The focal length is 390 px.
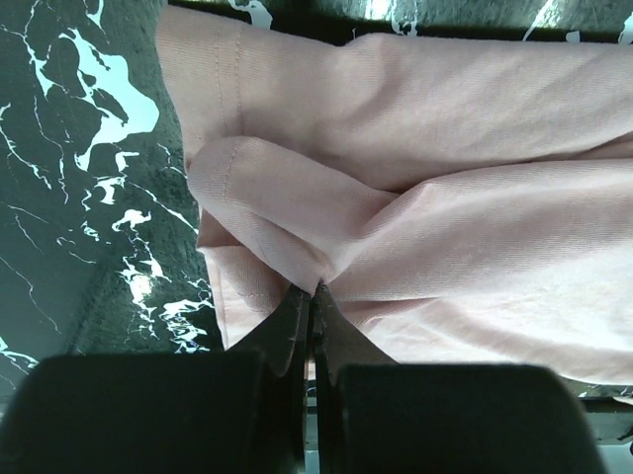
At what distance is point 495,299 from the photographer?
248 mm

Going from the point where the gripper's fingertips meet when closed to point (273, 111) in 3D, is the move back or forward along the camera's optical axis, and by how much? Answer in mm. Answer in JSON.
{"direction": "back", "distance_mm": 18}

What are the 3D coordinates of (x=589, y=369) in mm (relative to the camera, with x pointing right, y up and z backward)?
(224, -107, -314)

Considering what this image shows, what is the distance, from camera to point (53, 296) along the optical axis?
230 millimetres

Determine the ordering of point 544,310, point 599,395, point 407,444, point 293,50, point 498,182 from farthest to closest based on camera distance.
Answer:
point 599,395, point 544,310, point 498,182, point 293,50, point 407,444

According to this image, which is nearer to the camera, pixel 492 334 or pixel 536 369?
pixel 536 369

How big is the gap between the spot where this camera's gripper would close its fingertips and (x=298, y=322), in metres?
0.050

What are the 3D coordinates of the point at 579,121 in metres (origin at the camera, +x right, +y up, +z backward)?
(0.093, 0.042, -0.135)

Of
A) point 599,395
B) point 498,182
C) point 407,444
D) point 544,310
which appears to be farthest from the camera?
point 599,395

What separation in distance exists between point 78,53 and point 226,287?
0.135 m

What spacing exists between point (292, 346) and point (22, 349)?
0.288 metres

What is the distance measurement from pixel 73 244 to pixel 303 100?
14.9 centimetres

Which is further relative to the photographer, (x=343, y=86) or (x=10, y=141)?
(x=10, y=141)

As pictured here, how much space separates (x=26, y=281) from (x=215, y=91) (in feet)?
0.586

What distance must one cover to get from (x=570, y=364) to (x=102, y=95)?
364 mm

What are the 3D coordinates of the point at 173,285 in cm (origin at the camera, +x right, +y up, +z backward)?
(-8.5, -2.7, -22.7)

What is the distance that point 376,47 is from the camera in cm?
12.0

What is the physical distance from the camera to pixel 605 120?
135 millimetres

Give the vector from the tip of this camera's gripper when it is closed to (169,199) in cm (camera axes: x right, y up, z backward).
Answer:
(-6.7, 3.8, -2.9)

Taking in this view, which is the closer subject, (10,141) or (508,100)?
(508,100)

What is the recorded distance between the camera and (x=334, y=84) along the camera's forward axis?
0.123m

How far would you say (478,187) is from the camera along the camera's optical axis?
0.481 ft

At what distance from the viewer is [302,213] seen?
0.138 metres

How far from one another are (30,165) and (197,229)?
7.4 cm

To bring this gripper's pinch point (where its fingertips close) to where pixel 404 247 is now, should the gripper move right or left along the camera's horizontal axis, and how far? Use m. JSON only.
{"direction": "right", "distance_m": 0.038}

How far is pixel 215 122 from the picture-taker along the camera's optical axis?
0.134 m

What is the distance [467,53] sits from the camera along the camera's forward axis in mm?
124
